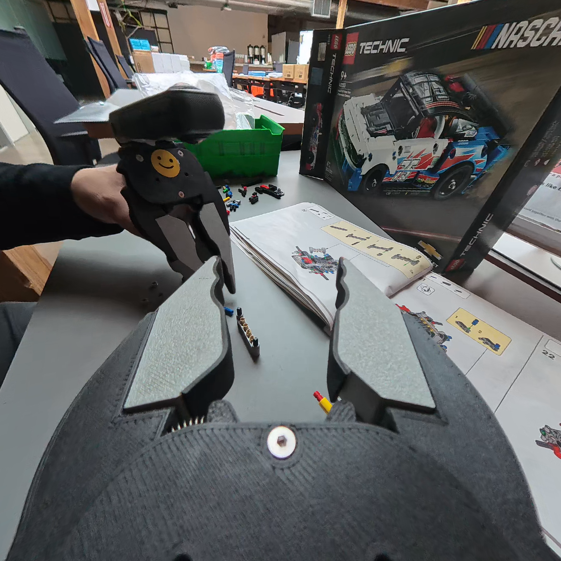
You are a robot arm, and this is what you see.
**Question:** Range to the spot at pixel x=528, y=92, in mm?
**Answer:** 209mm

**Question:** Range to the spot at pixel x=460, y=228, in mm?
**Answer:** 286mm

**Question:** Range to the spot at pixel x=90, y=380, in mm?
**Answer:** 66mm

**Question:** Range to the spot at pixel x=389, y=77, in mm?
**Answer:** 351mm

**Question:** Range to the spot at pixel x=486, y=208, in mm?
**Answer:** 258mm

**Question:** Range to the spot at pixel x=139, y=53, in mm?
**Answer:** 4086mm

